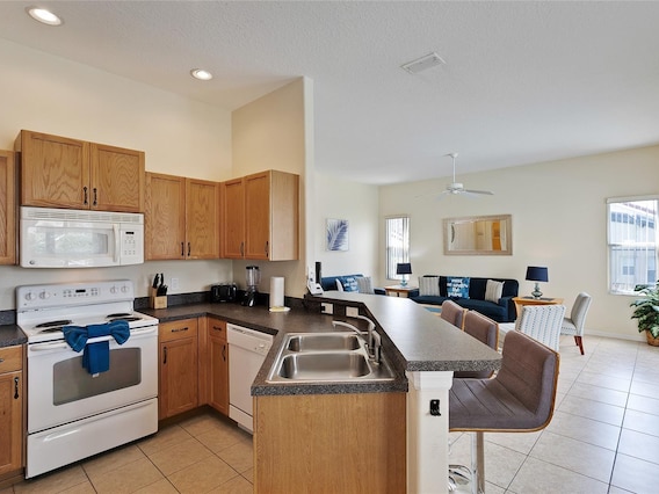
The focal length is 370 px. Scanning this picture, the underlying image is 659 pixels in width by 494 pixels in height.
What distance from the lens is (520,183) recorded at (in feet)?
21.6

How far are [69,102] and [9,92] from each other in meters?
0.35

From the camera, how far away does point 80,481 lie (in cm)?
232

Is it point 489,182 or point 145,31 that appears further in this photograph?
point 489,182

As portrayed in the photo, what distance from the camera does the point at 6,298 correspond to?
264cm

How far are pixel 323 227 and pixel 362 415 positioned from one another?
609 centimetres

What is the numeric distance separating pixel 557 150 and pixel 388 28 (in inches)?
171

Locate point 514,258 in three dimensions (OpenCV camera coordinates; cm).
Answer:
(335, 20, 664)

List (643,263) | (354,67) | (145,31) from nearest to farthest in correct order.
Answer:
(145,31) → (354,67) → (643,263)

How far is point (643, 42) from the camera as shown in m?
2.61

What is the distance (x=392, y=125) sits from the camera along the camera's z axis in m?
4.46

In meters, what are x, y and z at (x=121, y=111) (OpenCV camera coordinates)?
(-1.78, -1.16, 3.24)

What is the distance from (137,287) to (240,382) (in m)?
1.31

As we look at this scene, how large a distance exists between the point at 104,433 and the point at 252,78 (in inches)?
114

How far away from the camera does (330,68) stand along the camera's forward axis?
3020 mm

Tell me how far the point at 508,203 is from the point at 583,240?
4.44 feet

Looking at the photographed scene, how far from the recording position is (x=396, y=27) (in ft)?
7.96

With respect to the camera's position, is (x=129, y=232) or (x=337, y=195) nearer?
(x=129, y=232)

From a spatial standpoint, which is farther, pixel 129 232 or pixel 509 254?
pixel 509 254

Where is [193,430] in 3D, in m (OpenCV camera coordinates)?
(-1.06, 1.44, 2.94)

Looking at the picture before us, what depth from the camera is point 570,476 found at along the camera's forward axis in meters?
2.31

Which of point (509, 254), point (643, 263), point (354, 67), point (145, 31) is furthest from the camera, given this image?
point (509, 254)

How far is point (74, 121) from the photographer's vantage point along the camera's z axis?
2990 mm
